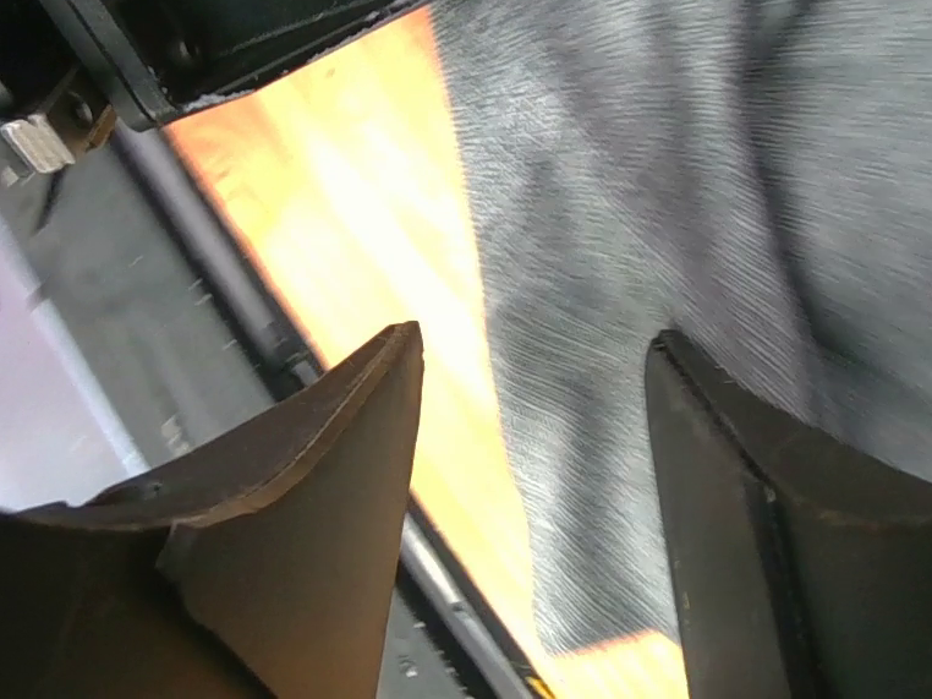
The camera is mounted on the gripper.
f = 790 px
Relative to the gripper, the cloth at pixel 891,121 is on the right.
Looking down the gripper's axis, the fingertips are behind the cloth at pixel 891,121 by 2.4 cm.
